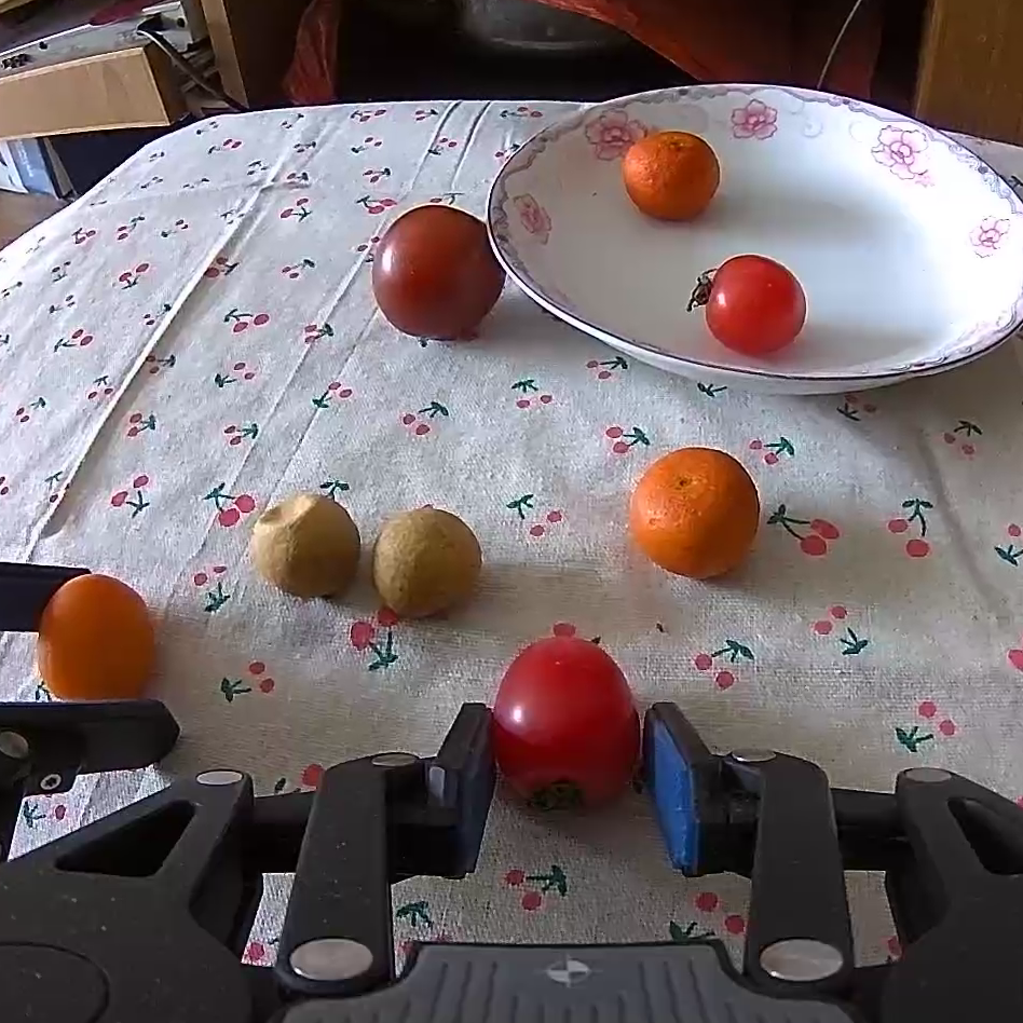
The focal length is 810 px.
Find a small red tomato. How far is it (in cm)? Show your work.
Position in the image: (758, 308)
Endpoints: (719, 266), (787, 343)
Size in the image = √((787 − 719)² + (343 − 266)²) = 103 px
Actual size ≈ 2.9 cm
Depth = focal length × actual size / size in the image = 810 × 2.9 / 103 = 22.8 cm
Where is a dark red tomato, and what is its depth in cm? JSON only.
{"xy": [565, 726], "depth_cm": 13.4}
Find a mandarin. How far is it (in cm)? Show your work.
Position in the image: (697, 503)
Endpoints: (629, 513), (759, 513)
Size in the image = 759 − 629 = 130 px
Actual size ≈ 3.0 cm
Depth = focal length × actual size / size in the image = 810 × 3.0 / 130 = 18.7 cm
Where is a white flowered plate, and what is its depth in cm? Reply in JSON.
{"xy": [913, 249], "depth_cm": 25.4}
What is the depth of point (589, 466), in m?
0.22
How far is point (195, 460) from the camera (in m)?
0.23
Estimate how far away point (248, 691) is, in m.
0.18
